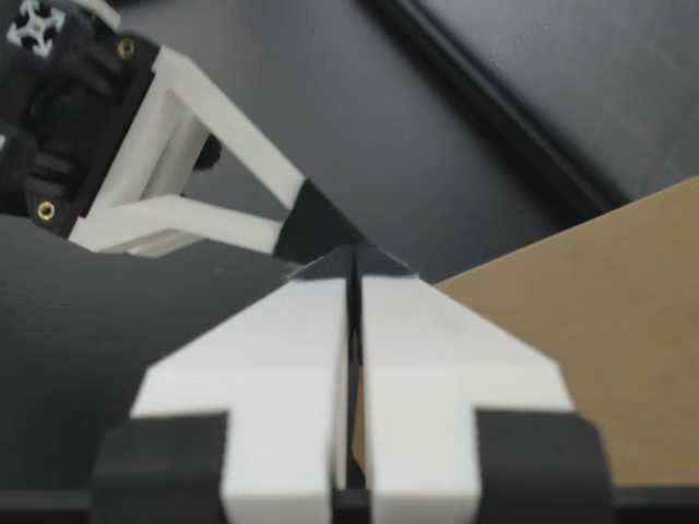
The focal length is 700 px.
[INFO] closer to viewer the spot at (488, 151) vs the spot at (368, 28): the spot at (488, 151)
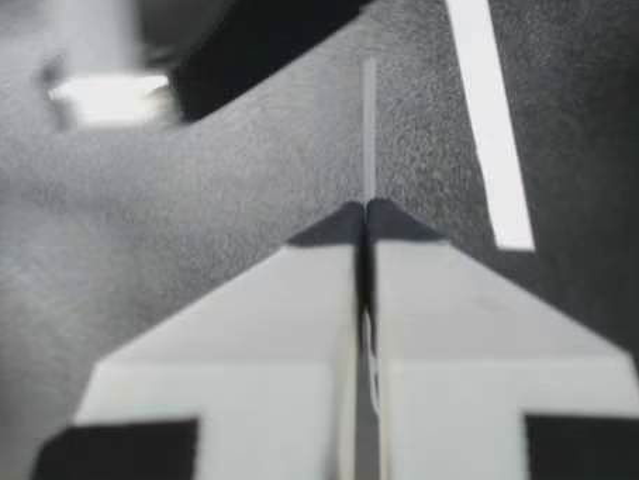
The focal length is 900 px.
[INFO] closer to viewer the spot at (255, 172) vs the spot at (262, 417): the spot at (262, 417)
